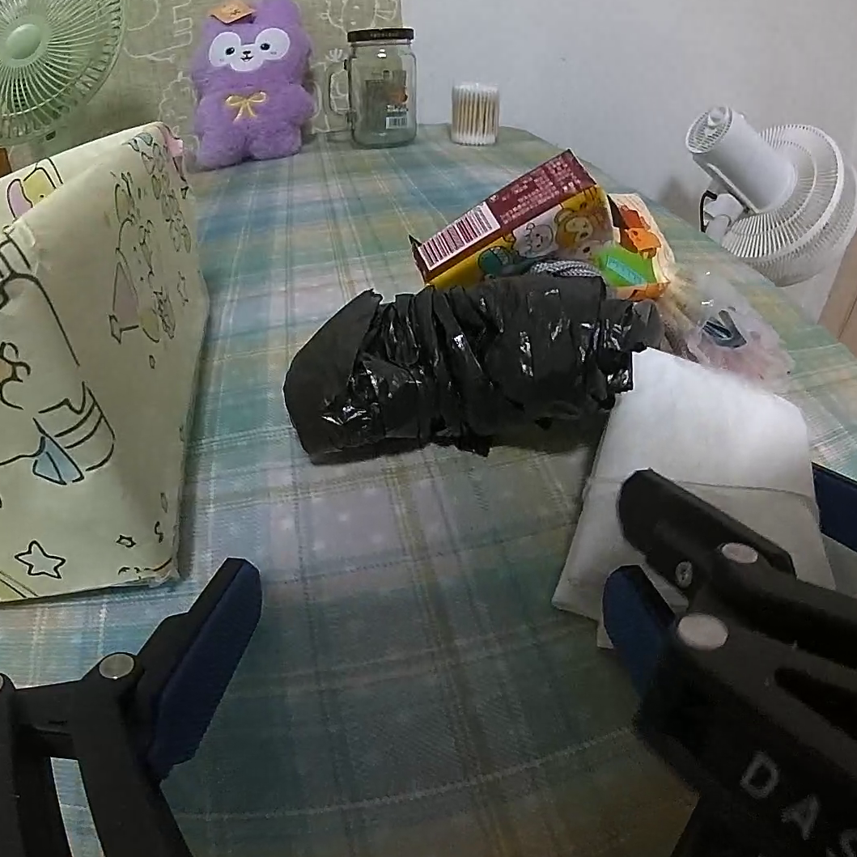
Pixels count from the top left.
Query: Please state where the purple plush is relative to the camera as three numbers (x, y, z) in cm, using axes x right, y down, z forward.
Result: (-18.5, -37.0, 41.2)
